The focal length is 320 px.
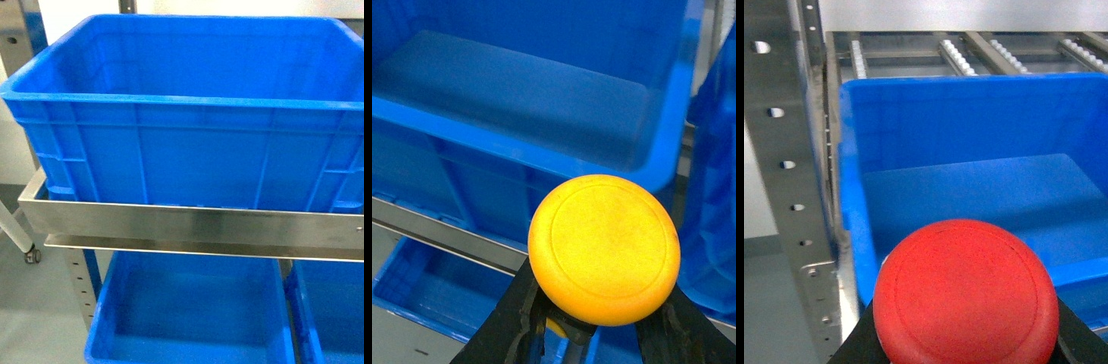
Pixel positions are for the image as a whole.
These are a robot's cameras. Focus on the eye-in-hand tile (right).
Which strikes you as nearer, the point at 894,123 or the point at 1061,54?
the point at 894,123

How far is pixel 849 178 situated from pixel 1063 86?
384 millimetres

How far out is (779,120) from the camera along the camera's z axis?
0.844 feet

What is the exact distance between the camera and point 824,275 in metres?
0.381

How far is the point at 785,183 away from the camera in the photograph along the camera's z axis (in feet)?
0.960

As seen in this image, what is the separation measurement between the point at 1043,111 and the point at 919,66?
614 mm

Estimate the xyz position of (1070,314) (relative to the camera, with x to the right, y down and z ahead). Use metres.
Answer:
(0.032, 0.030, 0.070)

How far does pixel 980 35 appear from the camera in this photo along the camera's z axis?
1.044m

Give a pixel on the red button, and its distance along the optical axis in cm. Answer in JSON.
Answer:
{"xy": [966, 296], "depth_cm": 6.4}

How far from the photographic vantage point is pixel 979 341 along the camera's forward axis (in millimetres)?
59

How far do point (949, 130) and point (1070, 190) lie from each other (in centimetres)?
23.3

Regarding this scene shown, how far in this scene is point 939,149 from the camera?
0.530 meters

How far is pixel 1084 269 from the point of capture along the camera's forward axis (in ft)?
0.774

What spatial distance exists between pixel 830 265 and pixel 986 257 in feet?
1.109

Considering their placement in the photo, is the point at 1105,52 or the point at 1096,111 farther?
the point at 1105,52

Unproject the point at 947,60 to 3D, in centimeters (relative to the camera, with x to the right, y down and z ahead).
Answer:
(6.5, -37.2, 98.7)

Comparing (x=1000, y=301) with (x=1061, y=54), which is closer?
(x=1000, y=301)

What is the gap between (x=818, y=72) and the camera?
2.712 feet
